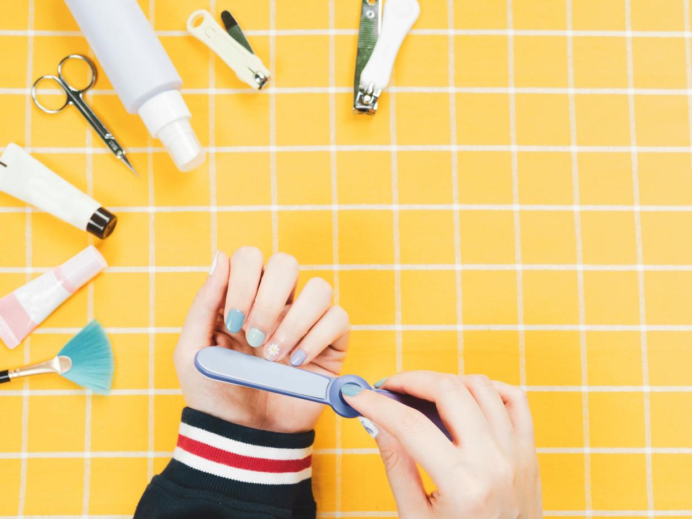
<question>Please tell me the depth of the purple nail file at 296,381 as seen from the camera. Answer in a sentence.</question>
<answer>The range from the camera to the purple nail file at 296,381 is 0.439 m.</answer>
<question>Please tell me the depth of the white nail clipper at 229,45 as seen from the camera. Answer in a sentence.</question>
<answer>The range from the camera to the white nail clipper at 229,45 is 0.527 m.</answer>
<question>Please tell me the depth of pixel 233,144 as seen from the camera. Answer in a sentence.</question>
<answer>The range from the camera to pixel 233,144 is 0.539 m.</answer>
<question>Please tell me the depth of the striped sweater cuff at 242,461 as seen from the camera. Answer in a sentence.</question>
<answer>The range from the camera to the striped sweater cuff at 242,461 is 0.473 m.</answer>
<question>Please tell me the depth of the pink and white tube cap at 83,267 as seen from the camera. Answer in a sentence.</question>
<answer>The range from the camera to the pink and white tube cap at 83,267 is 0.526 m.</answer>
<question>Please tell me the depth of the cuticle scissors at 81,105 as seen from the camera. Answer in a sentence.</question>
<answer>The range from the camera to the cuticle scissors at 81,105 is 0.532 m.</answer>
